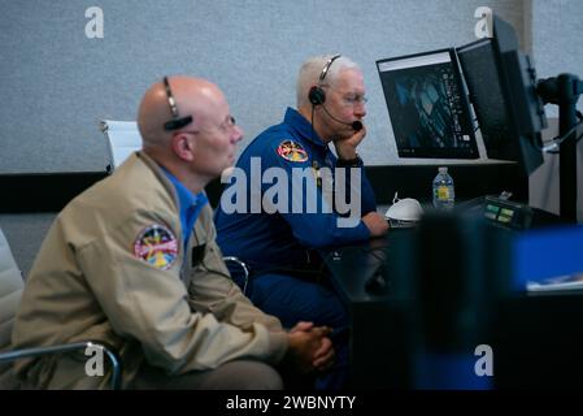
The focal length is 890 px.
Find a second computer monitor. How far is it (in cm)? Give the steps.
Pixel: (427, 105)
Endpoints: (405, 56), (452, 157)
Size in pixels = √((452 - 405)² + (157 - 56)²) = 111 px
Real size ≈ 32.9 cm
Distance from the camera = focal length × real size / size in pixels = 890 × 32.9 / 111 = 263.8 cm
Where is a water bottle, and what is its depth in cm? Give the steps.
Pixel: (443, 190)
Endpoints: (443, 167), (444, 208)
Size in pixels = √((444 - 443)² + (208 - 167)²) = 41 px
Real size ≈ 14.6 cm
Distance from the camera = focal length × real size / size in pixels = 890 × 14.6 / 41 = 316.9 cm
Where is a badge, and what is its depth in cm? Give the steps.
Pixel: (156, 246)
Endpoints: (142, 230), (172, 264)
Size in pixels = √((172 - 142)² + (264 - 230)²) = 45 px
Real size ≈ 9.3 cm
Distance from the camera = focal length × real size / size in pixels = 890 × 9.3 / 45 = 183.9 cm
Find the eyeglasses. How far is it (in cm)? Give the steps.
Pixel: (220, 126)
Endpoints: (181, 131), (235, 122)
Size in pixels = √((235 - 181)² + (131 - 122)²) = 55 px
Real size ≈ 12.5 cm
Distance from the camera = focal length × real size / size in pixels = 890 × 12.5 / 55 = 202.3 cm
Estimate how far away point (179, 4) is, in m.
3.39
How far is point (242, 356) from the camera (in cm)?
189.9
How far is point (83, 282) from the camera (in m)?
1.86
